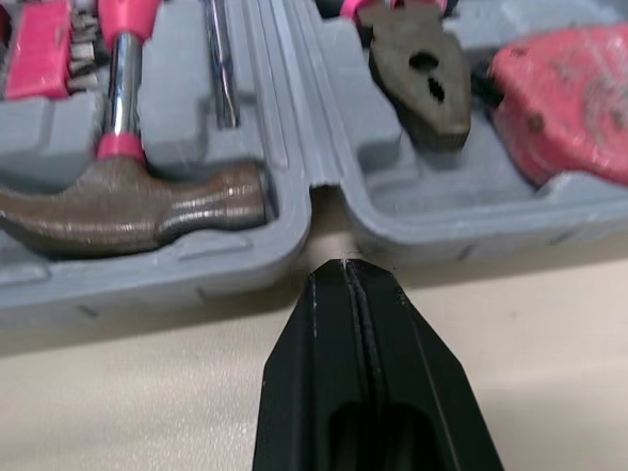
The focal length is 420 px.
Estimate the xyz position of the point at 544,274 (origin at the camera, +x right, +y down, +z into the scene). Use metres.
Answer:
(0.058, 0.010, 0.104)

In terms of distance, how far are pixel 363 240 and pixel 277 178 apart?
2.5cm

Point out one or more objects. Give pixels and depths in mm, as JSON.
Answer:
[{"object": "hammer", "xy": [123, 97], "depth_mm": 118}]

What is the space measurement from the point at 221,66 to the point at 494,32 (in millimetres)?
87

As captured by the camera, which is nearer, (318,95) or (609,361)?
(609,361)

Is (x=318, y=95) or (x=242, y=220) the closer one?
(x=242, y=220)

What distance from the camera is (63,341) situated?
9.5 centimetres

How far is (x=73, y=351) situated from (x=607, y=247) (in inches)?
5.33

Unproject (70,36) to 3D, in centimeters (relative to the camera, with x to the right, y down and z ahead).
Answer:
(-7.6, -6.2, 12.7)

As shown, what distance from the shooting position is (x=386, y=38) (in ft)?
0.412

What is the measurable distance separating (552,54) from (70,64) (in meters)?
0.141

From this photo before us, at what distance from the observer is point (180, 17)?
133 mm

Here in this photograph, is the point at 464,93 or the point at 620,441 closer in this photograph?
the point at 620,441

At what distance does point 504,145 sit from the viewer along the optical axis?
120 mm

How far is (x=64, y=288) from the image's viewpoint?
8.3 centimetres

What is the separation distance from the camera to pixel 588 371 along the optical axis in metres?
0.094

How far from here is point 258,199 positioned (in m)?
0.097

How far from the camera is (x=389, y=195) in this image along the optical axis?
0.362ft
